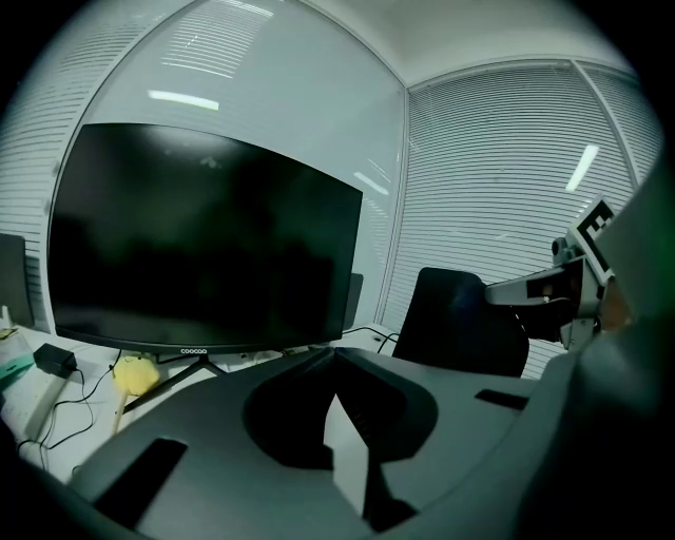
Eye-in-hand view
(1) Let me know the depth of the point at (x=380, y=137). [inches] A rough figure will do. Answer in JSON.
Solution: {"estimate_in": 24}
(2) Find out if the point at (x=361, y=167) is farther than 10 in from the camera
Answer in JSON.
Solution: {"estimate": true}
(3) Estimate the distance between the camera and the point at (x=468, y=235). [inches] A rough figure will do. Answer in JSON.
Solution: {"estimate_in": 21}
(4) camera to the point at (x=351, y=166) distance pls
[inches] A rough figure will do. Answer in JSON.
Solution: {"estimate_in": 21}
